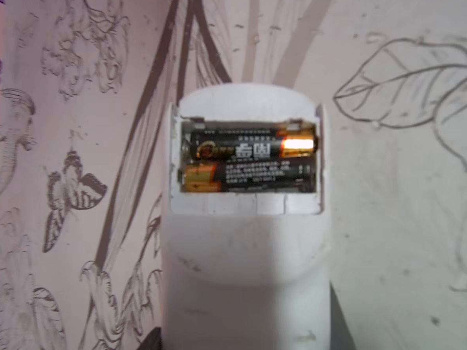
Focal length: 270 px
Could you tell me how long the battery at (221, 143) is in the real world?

about 3.8 cm

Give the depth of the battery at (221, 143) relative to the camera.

about 8.1 cm

